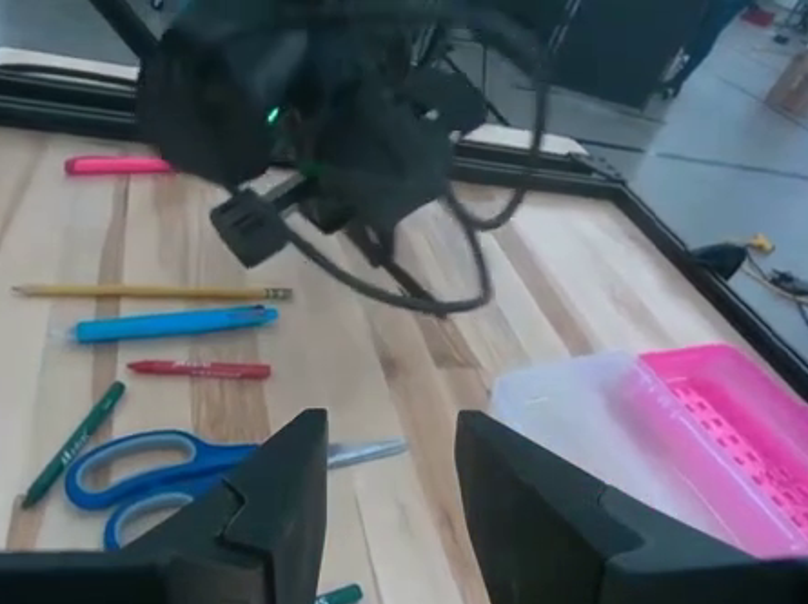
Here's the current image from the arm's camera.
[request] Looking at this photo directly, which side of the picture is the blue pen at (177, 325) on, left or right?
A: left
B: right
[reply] A
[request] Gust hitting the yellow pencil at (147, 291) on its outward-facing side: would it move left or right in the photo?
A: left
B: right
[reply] B
